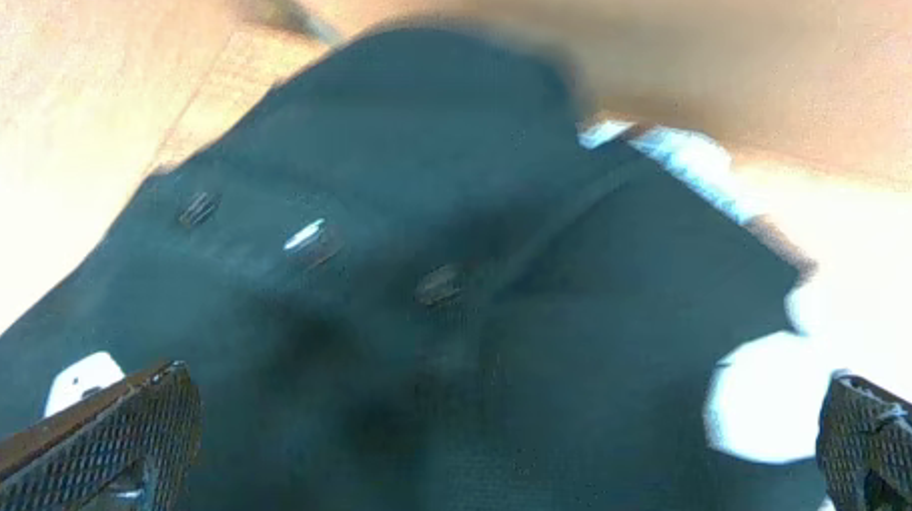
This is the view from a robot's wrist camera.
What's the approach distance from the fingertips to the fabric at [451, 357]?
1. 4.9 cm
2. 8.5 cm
1
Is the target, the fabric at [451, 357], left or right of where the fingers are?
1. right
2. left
2
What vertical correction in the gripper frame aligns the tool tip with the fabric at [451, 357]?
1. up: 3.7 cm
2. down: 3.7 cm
2
